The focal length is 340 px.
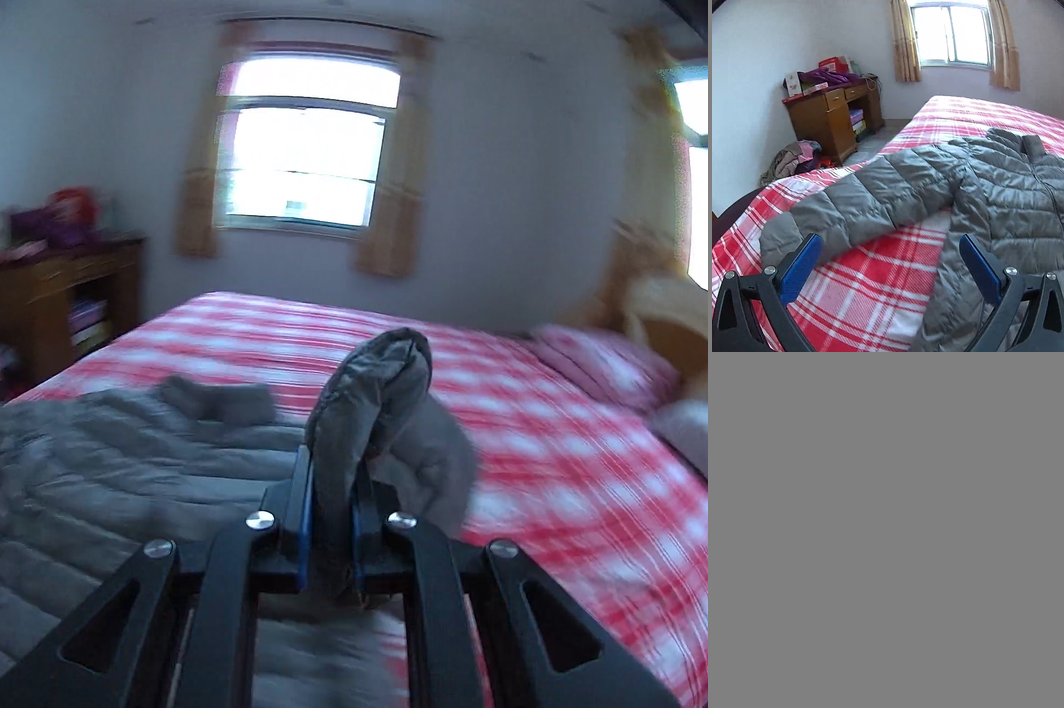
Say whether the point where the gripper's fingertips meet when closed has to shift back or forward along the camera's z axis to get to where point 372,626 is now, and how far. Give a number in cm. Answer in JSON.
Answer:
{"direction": "forward", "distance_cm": 7.8}

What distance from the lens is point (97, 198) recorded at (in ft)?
5.317

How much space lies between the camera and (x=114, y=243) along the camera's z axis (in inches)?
63.93

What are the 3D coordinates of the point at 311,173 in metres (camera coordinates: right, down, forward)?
(-0.270, -1.247, 2.047)

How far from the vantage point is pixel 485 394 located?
0.795 m

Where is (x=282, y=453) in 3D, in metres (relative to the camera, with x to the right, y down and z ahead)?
(-0.094, 0.132, 0.424)

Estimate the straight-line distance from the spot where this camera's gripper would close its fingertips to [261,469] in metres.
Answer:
0.291

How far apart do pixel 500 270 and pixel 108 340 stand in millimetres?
2788

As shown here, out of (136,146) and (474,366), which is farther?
(136,146)

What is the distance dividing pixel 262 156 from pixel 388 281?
1.257m

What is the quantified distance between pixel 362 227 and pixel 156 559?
2.244 meters

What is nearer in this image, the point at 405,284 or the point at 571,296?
the point at 571,296

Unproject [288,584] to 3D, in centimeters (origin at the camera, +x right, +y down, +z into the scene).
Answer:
(-1.4, 5.3, 6.2)

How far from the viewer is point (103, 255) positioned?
60.64 inches

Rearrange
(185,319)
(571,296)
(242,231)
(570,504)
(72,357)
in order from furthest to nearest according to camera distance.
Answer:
(242,231)
(571,296)
(72,357)
(185,319)
(570,504)

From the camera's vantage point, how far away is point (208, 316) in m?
1.038

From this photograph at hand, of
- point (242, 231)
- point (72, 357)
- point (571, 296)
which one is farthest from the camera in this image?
point (242, 231)

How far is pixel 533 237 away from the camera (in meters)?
2.108

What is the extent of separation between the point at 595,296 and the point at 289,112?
2238 mm

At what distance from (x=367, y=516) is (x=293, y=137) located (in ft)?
8.088

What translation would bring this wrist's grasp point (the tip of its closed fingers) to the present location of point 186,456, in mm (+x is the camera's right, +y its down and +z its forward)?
(-210, 90, 257)

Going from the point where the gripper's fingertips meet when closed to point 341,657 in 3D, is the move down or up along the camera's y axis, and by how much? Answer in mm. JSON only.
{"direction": "down", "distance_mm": 187}

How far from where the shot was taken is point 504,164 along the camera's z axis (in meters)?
1.944

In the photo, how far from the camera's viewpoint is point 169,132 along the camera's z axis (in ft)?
5.780

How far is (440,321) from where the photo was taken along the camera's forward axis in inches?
90.38

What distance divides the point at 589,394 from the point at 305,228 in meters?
1.891

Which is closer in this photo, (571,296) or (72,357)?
(72,357)
